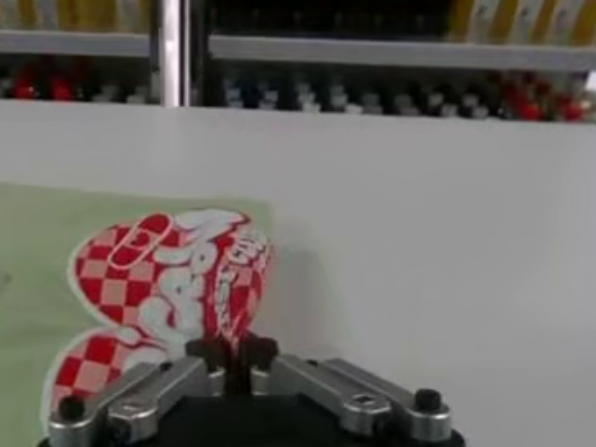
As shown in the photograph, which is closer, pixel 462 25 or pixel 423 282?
pixel 423 282

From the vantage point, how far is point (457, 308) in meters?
0.30

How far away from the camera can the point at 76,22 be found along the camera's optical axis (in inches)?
37.33

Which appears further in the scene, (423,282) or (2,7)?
(2,7)

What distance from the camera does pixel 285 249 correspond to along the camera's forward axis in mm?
326

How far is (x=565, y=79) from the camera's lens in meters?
1.32

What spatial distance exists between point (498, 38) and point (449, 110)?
0.540ft

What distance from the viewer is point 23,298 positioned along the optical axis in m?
0.26

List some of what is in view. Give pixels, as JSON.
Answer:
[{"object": "graphic", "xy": [167, 277]}]

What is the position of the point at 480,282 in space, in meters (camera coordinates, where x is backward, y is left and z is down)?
(-0.321, -0.100, 0.033)

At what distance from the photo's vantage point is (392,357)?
264 millimetres

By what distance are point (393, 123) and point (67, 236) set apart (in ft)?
1.01

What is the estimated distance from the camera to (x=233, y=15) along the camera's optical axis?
3.179 feet

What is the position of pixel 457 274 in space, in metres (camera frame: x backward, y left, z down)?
(-0.326, -0.089, 0.029)

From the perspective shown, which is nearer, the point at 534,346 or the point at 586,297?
the point at 534,346

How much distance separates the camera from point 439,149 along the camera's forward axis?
0.46 meters

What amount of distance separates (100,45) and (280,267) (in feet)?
2.59

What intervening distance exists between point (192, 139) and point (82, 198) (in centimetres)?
12.6
